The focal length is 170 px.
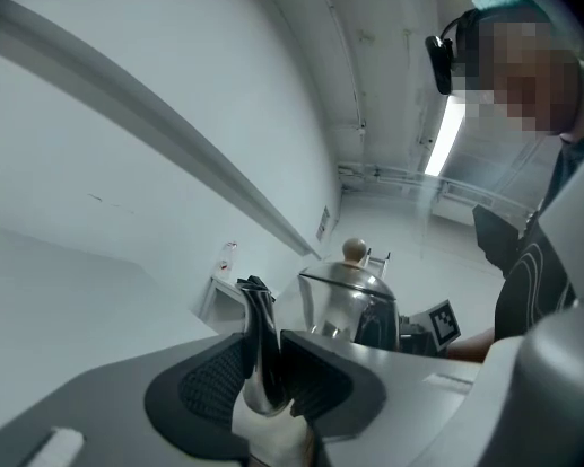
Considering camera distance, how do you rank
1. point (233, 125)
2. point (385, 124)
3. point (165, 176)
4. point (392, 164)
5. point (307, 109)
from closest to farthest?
point (165, 176) < point (233, 125) < point (307, 109) < point (385, 124) < point (392, 164)

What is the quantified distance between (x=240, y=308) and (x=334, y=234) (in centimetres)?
256.7

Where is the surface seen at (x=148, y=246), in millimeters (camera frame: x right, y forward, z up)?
(-756, 714, -52)

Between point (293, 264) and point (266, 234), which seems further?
point (293, 264)

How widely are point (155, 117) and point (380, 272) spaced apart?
11.517 ft

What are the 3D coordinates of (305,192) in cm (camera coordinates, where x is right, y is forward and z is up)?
(16.2, 200.6, 48.5)

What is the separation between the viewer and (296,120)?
152.3 cm

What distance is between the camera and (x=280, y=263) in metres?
2.169

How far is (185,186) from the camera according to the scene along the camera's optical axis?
865 mm

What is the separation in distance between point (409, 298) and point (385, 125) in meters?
2.783

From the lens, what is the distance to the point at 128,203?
59.0cm

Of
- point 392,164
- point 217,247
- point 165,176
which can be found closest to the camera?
point 165,176

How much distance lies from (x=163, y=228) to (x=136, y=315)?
0.644 metres

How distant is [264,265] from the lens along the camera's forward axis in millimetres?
1830

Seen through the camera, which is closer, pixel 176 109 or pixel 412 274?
pixel 176 109

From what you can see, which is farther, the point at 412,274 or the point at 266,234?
the point at 412,274

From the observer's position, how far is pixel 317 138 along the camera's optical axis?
80.45 inches

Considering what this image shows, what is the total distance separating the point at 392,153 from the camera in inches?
99.92

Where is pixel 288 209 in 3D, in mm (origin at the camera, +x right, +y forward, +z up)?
(-32, 1722, 246)

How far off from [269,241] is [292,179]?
682mm

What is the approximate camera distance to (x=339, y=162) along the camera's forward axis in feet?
9.644

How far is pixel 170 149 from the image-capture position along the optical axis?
0.728 metres

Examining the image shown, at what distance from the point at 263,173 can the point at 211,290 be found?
3.222 feet
